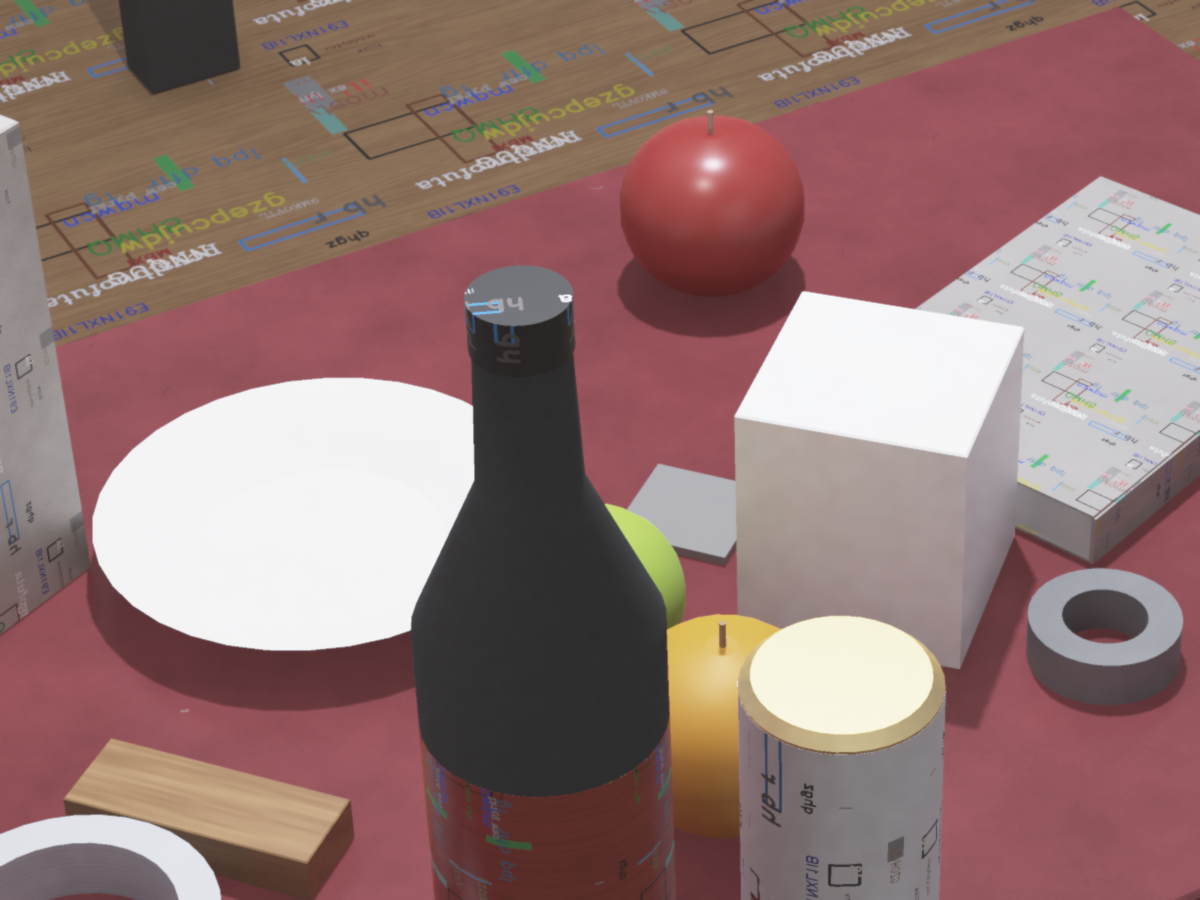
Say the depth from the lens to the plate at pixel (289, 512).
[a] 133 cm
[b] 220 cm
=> a
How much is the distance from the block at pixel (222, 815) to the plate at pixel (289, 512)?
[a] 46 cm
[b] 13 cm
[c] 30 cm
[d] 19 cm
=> d
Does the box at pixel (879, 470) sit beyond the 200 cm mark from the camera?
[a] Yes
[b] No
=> b
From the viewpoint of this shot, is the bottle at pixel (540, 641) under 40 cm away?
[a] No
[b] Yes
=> a
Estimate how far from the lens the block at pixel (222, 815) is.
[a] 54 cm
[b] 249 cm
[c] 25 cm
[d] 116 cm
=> d
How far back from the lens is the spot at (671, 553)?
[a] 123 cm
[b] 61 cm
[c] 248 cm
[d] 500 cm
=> a
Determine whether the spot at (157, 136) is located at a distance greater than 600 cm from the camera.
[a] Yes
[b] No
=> b
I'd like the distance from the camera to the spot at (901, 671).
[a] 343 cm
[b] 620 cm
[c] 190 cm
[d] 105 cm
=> d
